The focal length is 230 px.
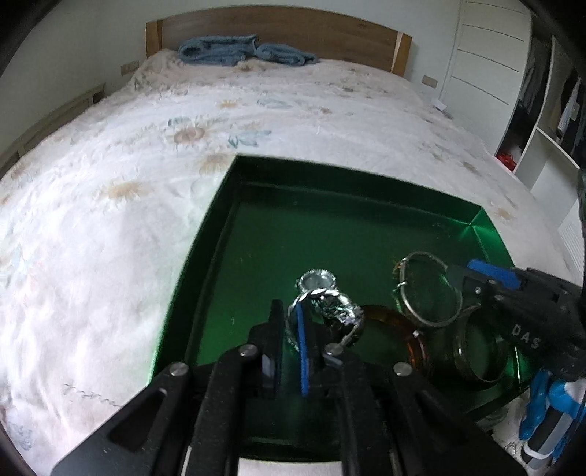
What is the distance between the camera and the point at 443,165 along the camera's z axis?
0.327 m

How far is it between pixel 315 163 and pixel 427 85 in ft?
6.610

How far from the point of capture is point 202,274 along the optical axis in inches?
5.41

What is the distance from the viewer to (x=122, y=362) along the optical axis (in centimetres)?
9.8

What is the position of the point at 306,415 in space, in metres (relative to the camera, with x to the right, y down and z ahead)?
(0.009, 0.092, 0.097)

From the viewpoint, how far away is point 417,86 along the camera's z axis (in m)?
1.280

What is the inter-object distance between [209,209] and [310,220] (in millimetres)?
87

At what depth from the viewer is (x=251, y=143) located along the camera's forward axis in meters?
0.282

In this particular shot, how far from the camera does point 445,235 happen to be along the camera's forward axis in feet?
0.672

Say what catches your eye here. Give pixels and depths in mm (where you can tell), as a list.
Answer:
- thin silver bangle [428, 293]
- twisted silver bracelet [329, 307]
- amber bangle [399, 325]
- dark bangle [476, 360]
- green tray [205, 256]: 141 mm
- thin chain [85, 397]

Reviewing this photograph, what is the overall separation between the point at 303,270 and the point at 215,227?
7.1 cm

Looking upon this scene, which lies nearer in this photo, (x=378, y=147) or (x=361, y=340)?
(x=361, y=340)

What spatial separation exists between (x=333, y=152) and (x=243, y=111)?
22.5 centimetres

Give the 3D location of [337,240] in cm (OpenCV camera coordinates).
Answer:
(4.0, -0.5, 18.3)

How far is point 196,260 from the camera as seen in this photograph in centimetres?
12.8

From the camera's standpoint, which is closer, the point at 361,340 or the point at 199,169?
the point at 361,340

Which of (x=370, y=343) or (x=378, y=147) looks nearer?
(x=370, y=343)

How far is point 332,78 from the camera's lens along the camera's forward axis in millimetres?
837
